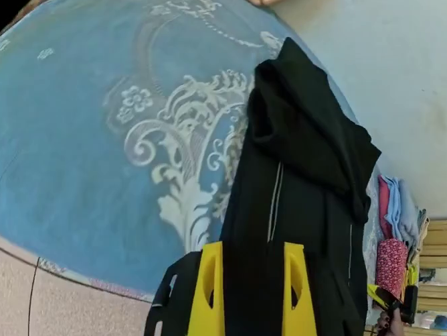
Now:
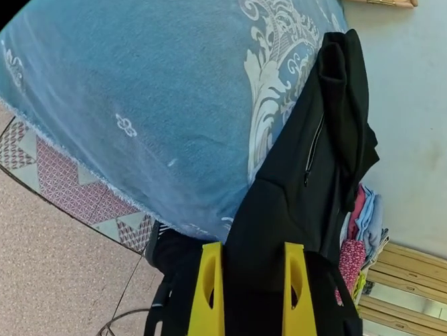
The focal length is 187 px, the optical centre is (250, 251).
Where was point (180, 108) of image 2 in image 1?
[135, 280]
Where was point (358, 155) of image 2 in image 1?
[345, 171]
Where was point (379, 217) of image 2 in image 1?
[408, 204]
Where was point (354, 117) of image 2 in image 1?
[323, 136]
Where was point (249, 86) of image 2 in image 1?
[174, 229]
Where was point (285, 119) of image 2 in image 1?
[223, 216]
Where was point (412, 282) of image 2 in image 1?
out of view
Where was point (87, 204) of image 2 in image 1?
hidden
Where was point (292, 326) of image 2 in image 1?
on the gripper
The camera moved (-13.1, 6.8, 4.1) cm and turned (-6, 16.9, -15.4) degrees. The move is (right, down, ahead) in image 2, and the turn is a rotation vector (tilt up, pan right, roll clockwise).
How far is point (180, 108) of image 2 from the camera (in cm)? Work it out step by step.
Match in image 1: (135, 280)
Lens distortion: too large to triangulate
Depth by eye ≈ 9.8 cm
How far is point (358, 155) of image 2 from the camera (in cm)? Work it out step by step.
Match in image 1: (345, 171)
Lens distortion: too large to triangulate
Depth by eye ≈ 44.2 cm
